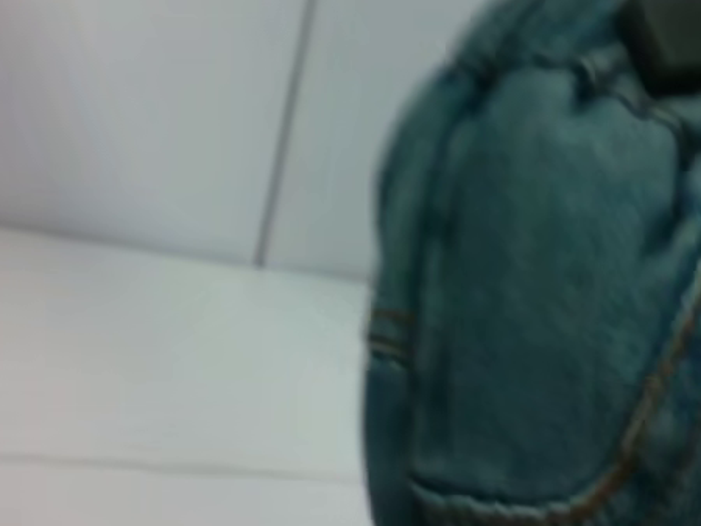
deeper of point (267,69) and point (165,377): point (267,69)
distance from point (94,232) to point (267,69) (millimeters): 256
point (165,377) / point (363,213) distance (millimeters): 587
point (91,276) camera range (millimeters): 792
